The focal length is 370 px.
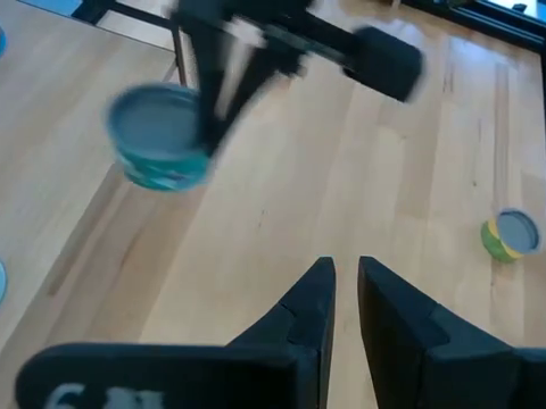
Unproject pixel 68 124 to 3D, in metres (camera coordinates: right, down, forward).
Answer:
(-0.161, -0.064, 0.308)

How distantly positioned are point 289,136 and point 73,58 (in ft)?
0.858

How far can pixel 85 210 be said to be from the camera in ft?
0.915

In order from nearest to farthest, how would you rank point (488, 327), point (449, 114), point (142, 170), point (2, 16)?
point (142, 170) < point (2, 16) < point (488, 327) < point (449, 114)

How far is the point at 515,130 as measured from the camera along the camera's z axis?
564 mm

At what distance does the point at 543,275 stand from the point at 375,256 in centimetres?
23.7

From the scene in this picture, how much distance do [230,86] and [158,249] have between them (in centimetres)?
26.6

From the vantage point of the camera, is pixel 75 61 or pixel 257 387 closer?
pixel 257 387

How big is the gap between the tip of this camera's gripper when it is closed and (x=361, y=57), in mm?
122

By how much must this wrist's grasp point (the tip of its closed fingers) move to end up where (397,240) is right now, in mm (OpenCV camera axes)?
(138, 25, 347)

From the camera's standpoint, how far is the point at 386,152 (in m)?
0.514

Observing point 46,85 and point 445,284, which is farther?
point 445,284

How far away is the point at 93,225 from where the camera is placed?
42.5 cm

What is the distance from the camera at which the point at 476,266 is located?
0.451m

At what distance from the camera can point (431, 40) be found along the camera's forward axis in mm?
635

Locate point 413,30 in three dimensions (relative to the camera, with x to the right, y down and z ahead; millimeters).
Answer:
(253, -315, 640)

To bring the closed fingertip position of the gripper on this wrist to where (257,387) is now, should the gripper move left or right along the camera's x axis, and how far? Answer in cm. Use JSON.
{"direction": "left", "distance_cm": 2.2}

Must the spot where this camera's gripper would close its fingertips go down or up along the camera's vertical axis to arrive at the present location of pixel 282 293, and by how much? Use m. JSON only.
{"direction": "down", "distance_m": 0.080}

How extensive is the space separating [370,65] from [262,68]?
5.5 cm

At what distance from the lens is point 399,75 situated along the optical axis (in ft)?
0.601

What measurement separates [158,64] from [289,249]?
9.32 inches

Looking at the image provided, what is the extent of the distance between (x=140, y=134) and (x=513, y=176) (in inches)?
20.93

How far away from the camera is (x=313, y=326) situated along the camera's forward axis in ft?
0.209

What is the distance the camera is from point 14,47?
335mm

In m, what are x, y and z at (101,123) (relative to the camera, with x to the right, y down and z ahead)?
(-0.137, -0.066, 0.312)

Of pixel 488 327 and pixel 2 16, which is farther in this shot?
pixel 488 327

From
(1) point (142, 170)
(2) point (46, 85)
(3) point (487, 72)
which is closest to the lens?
(1) point (142, 170)
